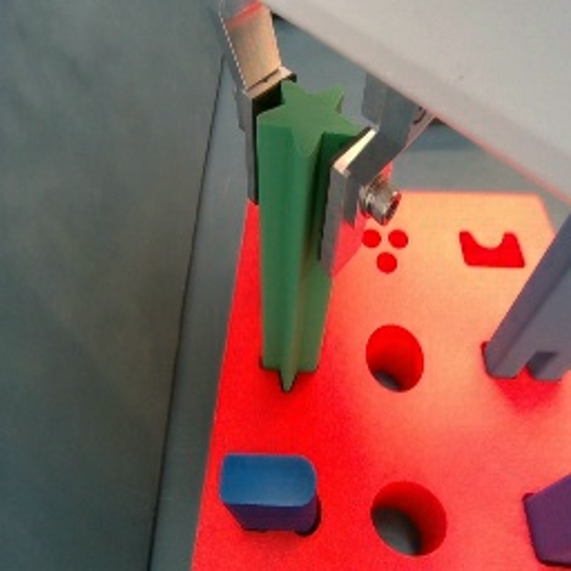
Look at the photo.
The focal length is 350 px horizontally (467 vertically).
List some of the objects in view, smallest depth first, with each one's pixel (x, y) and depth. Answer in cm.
- blue block: [262, 491]; 14.1 cm
- gray block: [536, 333]; 17.6 cm
- red board with holes: [422, 458]; 19.0 cm

